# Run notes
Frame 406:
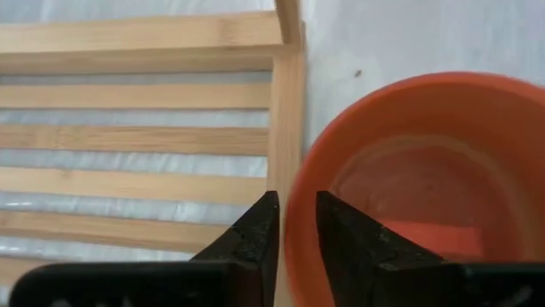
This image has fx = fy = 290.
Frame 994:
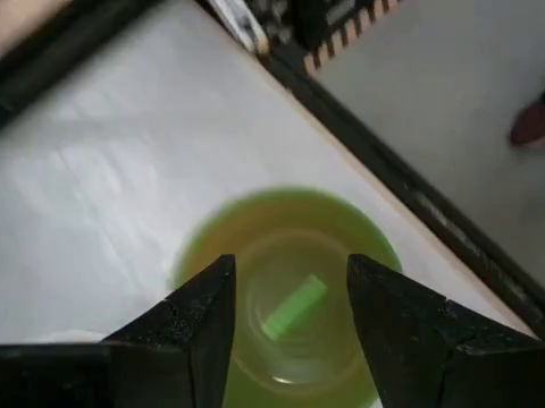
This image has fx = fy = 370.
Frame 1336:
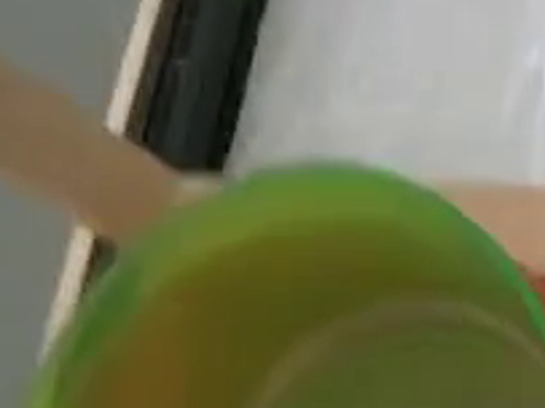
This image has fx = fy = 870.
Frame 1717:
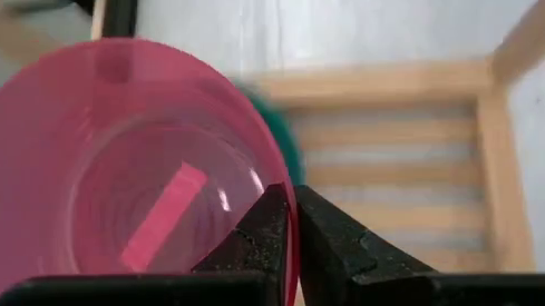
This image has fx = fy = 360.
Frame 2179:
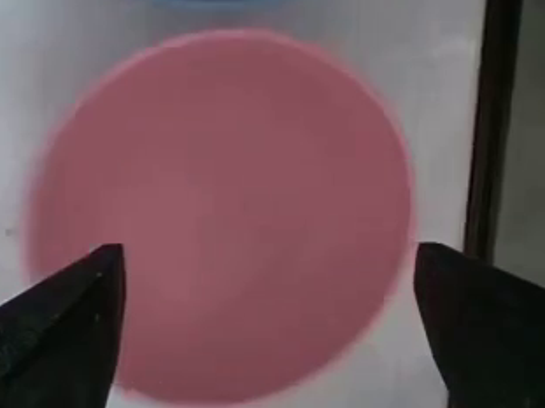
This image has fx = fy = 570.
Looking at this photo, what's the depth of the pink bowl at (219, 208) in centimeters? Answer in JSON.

{"result_cm": 27.2}

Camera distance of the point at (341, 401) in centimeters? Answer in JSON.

{"result_cm": 35.9}

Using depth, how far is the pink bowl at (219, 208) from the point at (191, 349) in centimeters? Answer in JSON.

{"result_cm": 6.6}

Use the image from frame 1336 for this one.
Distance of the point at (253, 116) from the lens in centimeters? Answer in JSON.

{"result_cm": 24.0}

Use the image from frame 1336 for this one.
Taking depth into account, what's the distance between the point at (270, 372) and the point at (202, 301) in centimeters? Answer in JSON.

{"result_cm": 1.6}

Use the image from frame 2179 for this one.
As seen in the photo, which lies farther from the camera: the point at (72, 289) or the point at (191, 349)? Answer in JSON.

{"result": "point at (191, 349)"}

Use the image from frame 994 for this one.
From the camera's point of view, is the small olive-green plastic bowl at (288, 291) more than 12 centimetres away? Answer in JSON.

{"result": true}

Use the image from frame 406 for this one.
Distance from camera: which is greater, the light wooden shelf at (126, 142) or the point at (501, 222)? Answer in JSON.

{"result": "light wooden shelf at (126, 142)"}

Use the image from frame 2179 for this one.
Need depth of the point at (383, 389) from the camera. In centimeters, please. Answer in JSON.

{"result_cm": 36.8}

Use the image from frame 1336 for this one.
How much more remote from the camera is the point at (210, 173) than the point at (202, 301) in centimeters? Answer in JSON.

{"result_cm": 8.4}

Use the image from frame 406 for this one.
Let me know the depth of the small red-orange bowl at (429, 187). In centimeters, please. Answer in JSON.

{"result_cm": 13.8}

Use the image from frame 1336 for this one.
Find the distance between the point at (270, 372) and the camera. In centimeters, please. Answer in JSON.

{"result_cm": 15.2}

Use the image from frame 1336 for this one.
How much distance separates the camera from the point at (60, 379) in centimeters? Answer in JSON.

{"result_cm": 14.7}

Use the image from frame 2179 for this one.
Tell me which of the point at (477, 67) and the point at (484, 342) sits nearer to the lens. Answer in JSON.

{"result": "point at (484, 342)"}

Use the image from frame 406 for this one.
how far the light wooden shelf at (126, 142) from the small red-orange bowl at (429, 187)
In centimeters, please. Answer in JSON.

{"result_cm": 16.7}

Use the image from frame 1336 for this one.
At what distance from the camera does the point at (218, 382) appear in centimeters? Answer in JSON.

{"result_cm": 15.2}

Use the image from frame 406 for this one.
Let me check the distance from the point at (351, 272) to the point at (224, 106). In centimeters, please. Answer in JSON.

{"result_cm": 12.0}

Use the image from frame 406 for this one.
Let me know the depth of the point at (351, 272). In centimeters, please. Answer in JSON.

{"result_cm": 7.1}

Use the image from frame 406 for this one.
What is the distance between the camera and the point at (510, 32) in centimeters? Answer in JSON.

{"result_cm": 15.3}

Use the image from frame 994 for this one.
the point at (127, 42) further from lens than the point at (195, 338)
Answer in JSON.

{"result": true}

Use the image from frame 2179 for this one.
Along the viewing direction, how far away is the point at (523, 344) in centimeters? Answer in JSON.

{"result_cm": 8.0}

